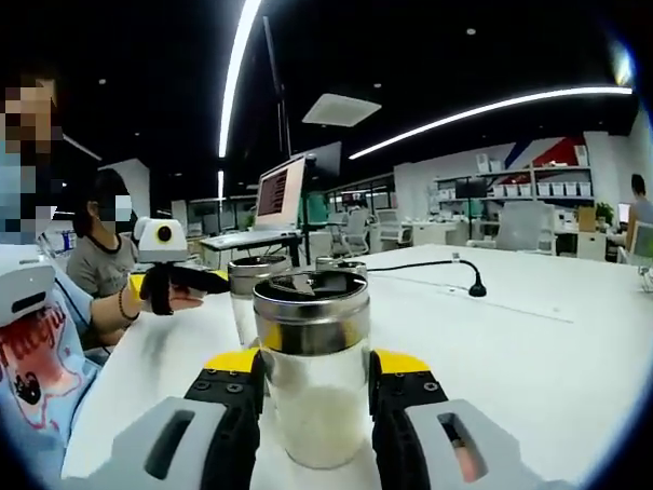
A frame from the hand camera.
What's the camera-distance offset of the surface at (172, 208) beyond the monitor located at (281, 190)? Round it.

13 ft

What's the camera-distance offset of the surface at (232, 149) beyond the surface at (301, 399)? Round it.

14 ft

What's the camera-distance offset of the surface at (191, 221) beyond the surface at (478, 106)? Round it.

8 ft

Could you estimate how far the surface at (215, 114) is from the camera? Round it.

9 ft

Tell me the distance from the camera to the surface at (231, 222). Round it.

16 ft

